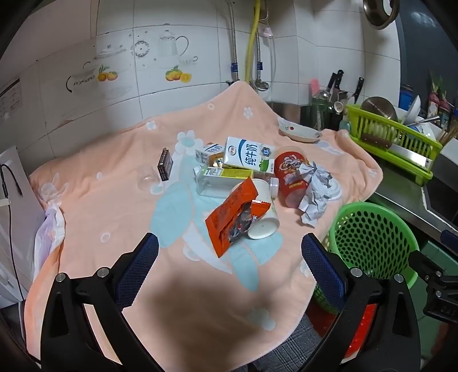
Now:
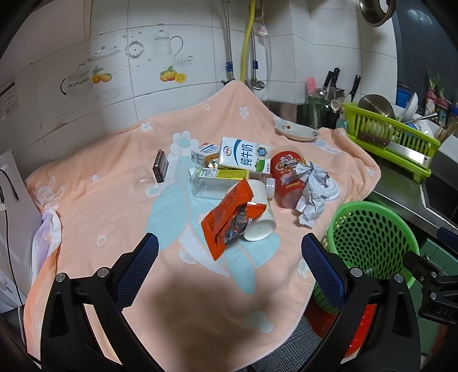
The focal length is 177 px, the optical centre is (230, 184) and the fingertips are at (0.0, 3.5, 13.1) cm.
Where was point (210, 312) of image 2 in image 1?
[213, 309]
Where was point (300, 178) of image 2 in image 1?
[303, 178]
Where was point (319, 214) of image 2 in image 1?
[321, 214]
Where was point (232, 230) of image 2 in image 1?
[236, 228]
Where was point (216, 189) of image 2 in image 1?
[221, 188]
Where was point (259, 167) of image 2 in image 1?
[263, 167]
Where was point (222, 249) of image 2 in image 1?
[226, 246]
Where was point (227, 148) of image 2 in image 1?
[232, 147]
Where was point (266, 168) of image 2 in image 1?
[270, 167]
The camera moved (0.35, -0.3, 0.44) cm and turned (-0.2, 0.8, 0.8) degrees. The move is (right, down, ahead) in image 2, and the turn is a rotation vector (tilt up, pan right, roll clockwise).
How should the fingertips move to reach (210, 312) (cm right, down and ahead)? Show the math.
In image 1: (213, 309)
Lens distortion: too large to triangulate
Depth by eye: about 17.4 cm
Right of the camera: about -2.4 cm
Down from the camera: about 15.7 cm
Offset = (right, down, depth) - fingertips = (-2.4, 15.7, 17.4) - (0.0, 3.5, 13.1) = (-2.4, 12.2, 4.3) cm
Is that point where the fingertips would close? no
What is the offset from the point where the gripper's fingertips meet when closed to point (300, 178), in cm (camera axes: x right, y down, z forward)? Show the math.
In image 1: (303, 178)
Lens distortion: small
Without the rotation = (303, 178) rotated by (0.2, -0.8, -0.8) degrees = (300, 176)
Shift in y = 176 - 178 = -2 px, too small to triangulate
Depth by eye: about 29.7 cm
Right of the camera: about 12.4 cm
Down from the camera: about -1.0 cm
Offset = (right, down, depth) - fingertips = (12.4, -1.0, 29.7) - (0.0, 3.5, 13.1) = (12.4, -4.5, 16.6) cm
Is that point where the fingertips would close? no
